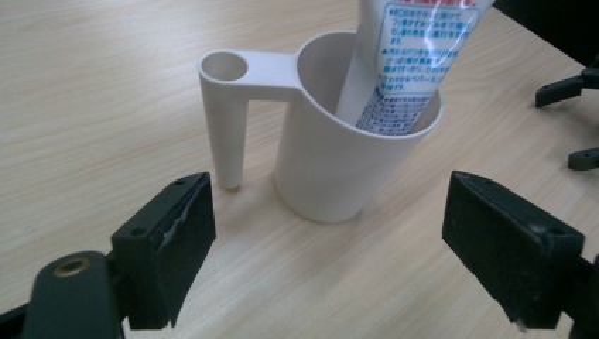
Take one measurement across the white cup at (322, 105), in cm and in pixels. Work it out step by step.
Physical span ~ 11.1 cm
Edges: (312, 38), (341, 219)
Apparent span = sqrt((341 - 312)**2 + (219 - 38)**2) = 183 px
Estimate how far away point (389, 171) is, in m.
0.160
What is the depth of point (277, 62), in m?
0.141
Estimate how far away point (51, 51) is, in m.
0.248
